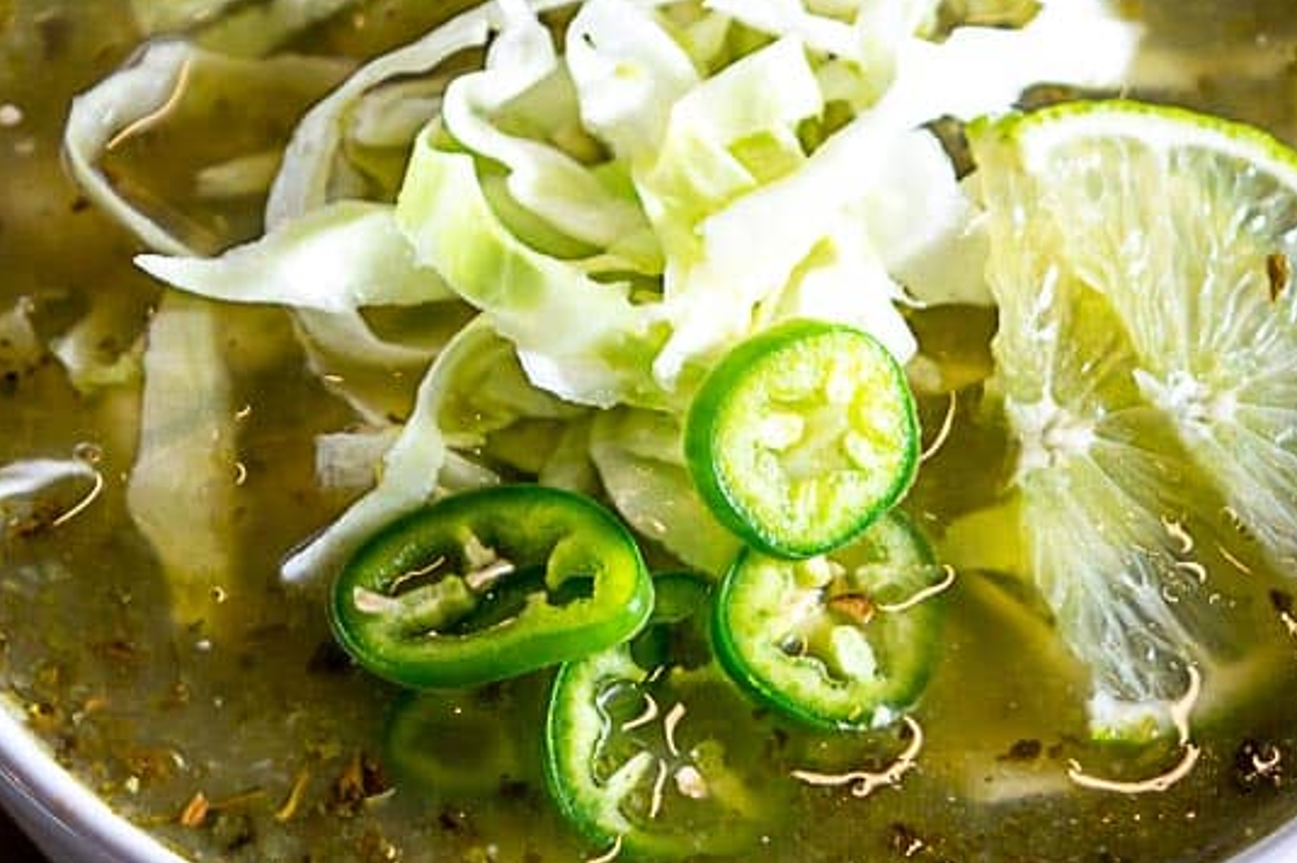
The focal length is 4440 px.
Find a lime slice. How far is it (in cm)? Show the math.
Location: (1206, 393)
Edges: (1147, 107), (1254, 641)
Span in the image = sqrt((1254 - 1147)^2 + (641 - 107)^2) = 545 px
Physical span ≈ 4.5 cm
Distance = focal length * physical span / span in the image = 4440 * 4.5 / 545 = 36.7 cm
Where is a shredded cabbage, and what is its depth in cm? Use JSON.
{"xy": [612, 149], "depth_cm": 38.4}
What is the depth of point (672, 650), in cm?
36.1
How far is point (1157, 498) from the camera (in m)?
0.364
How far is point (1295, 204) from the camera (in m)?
0.375
